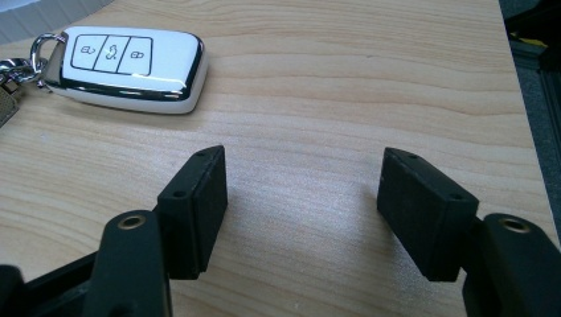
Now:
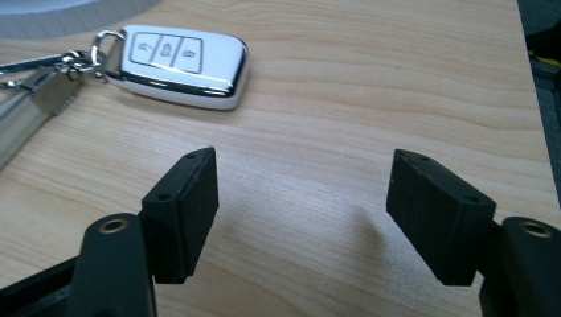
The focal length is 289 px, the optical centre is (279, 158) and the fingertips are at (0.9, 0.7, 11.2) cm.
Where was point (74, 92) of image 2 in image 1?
[14, 104]
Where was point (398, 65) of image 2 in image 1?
[370, 53]
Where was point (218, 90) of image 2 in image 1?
[172, 92]
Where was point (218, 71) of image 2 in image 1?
[171, 72]
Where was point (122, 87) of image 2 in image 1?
[67, 96]
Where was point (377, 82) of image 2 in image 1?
[348, 73]
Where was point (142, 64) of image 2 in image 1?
[85, 69]
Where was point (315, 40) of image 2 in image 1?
[280, 32]
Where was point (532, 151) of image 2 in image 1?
[515, 136]
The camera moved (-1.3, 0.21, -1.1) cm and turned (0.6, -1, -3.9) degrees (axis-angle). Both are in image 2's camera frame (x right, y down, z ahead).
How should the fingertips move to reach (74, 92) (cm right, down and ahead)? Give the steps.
Same point in image 1: (14, 104)
Lens distortion: small
Corrected for the turn = (14, 104) rotated by (-0.6, 1, 3.9) degrees = (28, 91)
Disparity in x = 28 - 74 = -46 px
Pixels from centre = 28 - 279 = -251 px
Depth = (focal length · move right - pixels from centre · move ahead) / disparity = (289 · (-1.3) - (-251) · (-1.1)) / (-46) = (-375.7 - 276.1) / (-46) = -651.8 / (-46) = 14.2 cm
Right of the camera = (x - centre x) · depth / focal length = (74 - 279) · 14.2 / 289 = -10.1 cm
Down from the camera = (y - centre y) · depth / focal length = (92 - 158) · 14.2 / 289 = -3.2 cm
Offset = (right, down, depth) - fingertips = (-10.1, -3.2, 14.2) - (0.9, 0.7, 11.2) = (-11.0, -3.9, 3.0) cm
Would the fingertips close on that exact spot? no
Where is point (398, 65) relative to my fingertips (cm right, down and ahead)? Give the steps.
Same point in image 1: (370, 53)
Lens distortion: small
Corrected for the turn = (370, 53) rotated by (-0.6, 1, 3.9) degrees = (382, 62)
Disparity in x = 382 - 398 = -16 px
Pixels from centre = 382 - 279 = 103 px
Depth = (focal length · move right - pixels from centre · move ahead) / disparity = (289 · (-1.3) - 103 · (-1.1)) / (-16) = (-375.7 - (-113.3)) / (-16) = -262.4 / (-16) = 16.4 cm
Right of the camera = (x - centre x) · depth / focal length = (398 - 279) · 16.4 / 289 = 6.8 cm
Down from the camera = (y - centre y) · depth / focal length = (65 - 158) · 16.4 / 289 = -5.3 cm
Offset = (right, down, depth) - fingertips = (6.8, -5.3, 16.4) - (0.9, 0.7, 11.2) = (5.9, -6.0, 5.2) cm
Would the fingertips close on that exact spot? no
